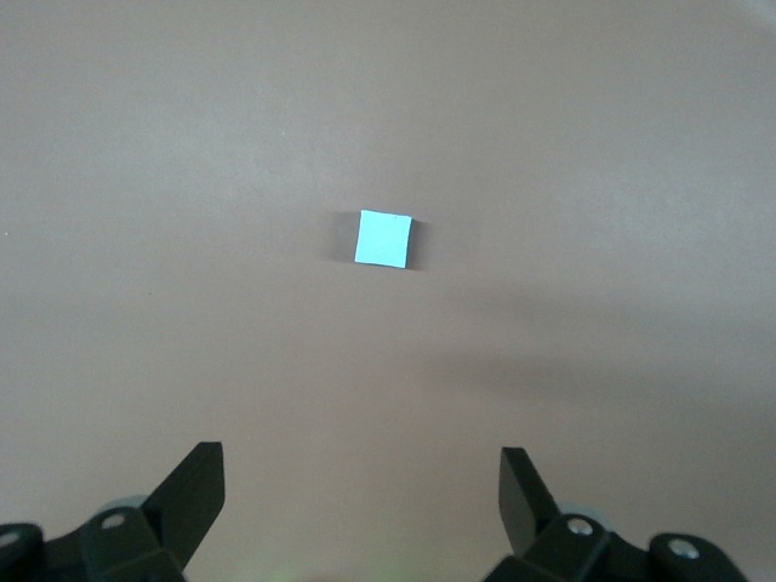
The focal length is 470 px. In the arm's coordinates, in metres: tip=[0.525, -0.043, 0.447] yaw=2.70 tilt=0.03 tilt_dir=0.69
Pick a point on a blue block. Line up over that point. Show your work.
Blue block: at (383, 233)
Spot straight below the gripper: (388, 304)
Offset right in the picture ≈ -0.002 m
Offset up in the picture ≈ 0.091 m
Picture right, in the arm's axes = (cos(yaw), sin(yaw)) = (cos(2.70), sin(2.70)) = (-0.904, 0.427)
Picture up, in the arm's axes = (-sin(yaw), cos(yaw)) = (-0.427, -0.904)
Move = offset right × picture right + offset up × picture up = -0.002 × (-0.904, 0.427) + 0.091 × (-0.427, -0.904) = (-0.037, -0.083) m
Target = tip + move = (0.525, -0.043) + (-0.037, -0.083) = (0.488, -0.126) m
Length of the move = √((-0.037)² + (-0.083)²) = 0.091 m
Lined up to begin with (within 0.02 m)? 0.091 ≥ 0.02, so no
